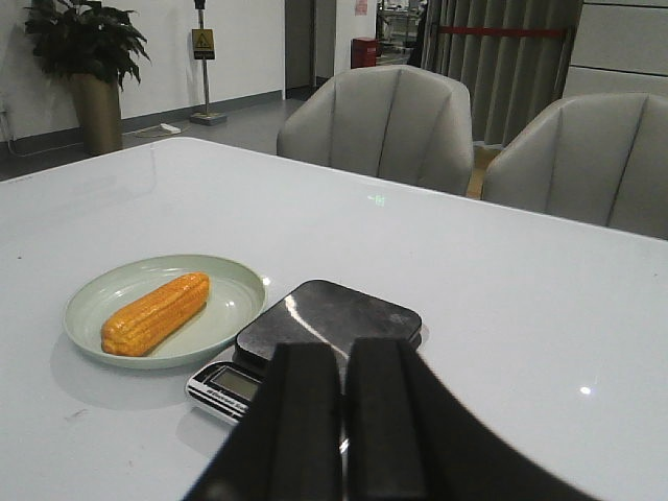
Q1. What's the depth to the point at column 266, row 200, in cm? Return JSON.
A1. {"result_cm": 86.6}

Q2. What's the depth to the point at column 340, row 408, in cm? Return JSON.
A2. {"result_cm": 9.1}

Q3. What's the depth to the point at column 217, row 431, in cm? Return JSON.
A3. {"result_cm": 41.0}

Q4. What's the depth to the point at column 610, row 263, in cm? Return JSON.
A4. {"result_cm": 70.4}

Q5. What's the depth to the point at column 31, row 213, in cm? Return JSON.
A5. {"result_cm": 78.1}

